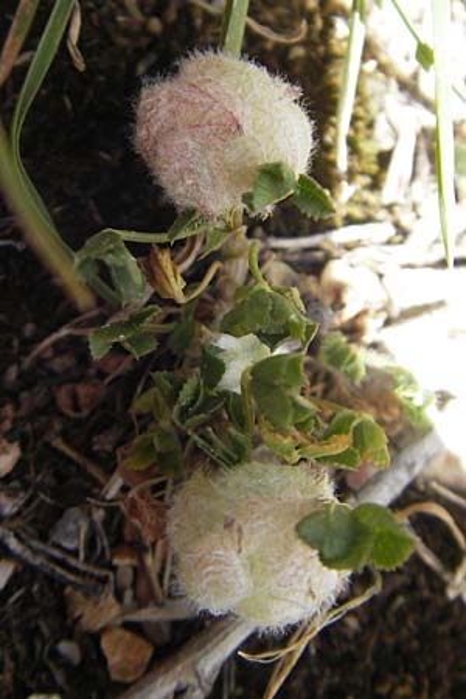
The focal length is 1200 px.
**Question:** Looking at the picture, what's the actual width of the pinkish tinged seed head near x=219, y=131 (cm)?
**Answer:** I'd estimate 1.2cm.

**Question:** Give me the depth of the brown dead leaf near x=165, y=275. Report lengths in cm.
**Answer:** I'd say 8.6cm.

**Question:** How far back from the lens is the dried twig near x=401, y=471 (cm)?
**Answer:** 10.2cm, roughly.

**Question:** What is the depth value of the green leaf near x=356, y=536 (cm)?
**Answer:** The depth is 8.0cm.

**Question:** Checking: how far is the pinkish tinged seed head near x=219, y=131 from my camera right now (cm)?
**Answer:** 8.0cm or so.

